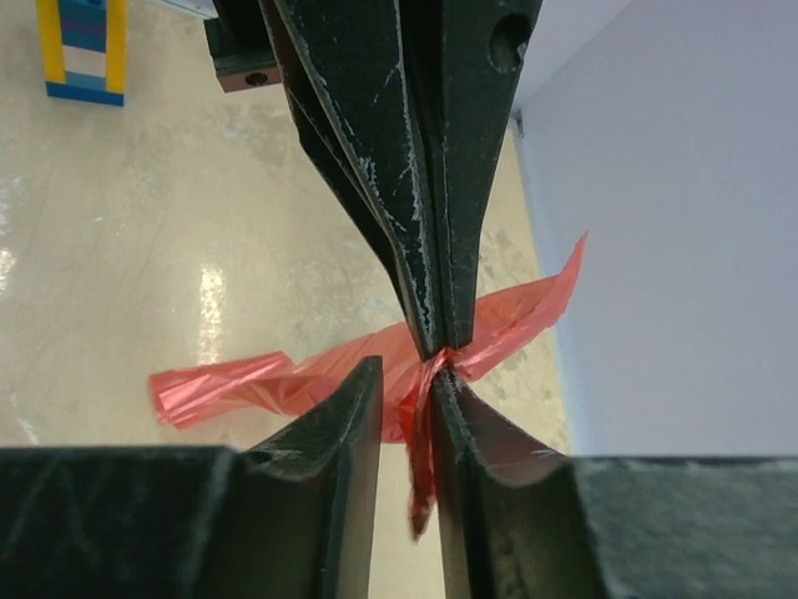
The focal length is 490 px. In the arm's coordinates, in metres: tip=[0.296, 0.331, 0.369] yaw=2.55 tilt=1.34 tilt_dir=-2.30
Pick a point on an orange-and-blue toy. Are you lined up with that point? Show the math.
Orange-and-blue toy: pixel (81, 31)
Where the gripper would land if lowered straight down: (404, 366)
Error right in the picture ~ -0.170 m
Error up in the picture ~ 0.326 m
Picture right, in the arm's axes = (cos(yaw), sin(yaw)) = (cos(2.55), sin(2.55)) = (-0.830, 0.558)
Picture up, in the arm's axes = (-sin(yaw), cos(yaw)) = (-0.558, -0.830)
Move = error right * picture right + error up * picture up = -0.170 * (-0.830, 0.558) + 0.326 * (-0.558, -0.830) = (-0.041, -0.365) m
Goal = tip + move = (0.296, 0.331) + (-0.041, -0.365) = (0.255, -0.034) m
Length of the move = sqrt((-0.041)**2 + (-0.365)**2) = 0.367 m
Lined up (within 0.02 m)? 0.367 >= 0.02, so no
